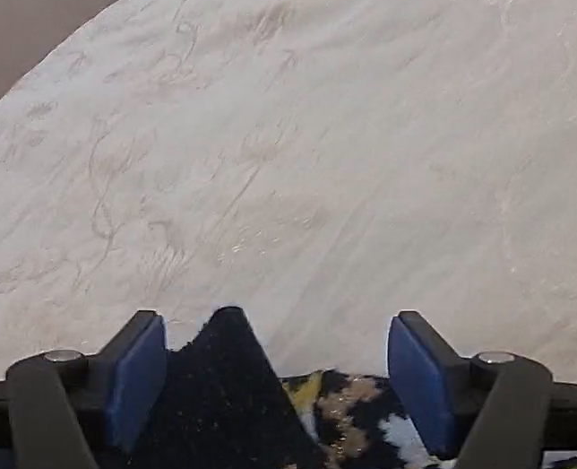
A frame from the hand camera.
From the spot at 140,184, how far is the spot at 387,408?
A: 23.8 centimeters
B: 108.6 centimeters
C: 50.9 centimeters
A: 23.8 centimeters
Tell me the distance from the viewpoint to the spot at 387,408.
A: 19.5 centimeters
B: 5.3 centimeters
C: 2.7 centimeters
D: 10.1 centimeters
A: 19.5 centimeters
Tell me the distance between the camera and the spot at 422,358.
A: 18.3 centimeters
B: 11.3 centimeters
B: 11.3 centimeters
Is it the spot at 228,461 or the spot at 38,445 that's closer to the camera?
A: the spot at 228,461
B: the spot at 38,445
B: the spot at 38,445
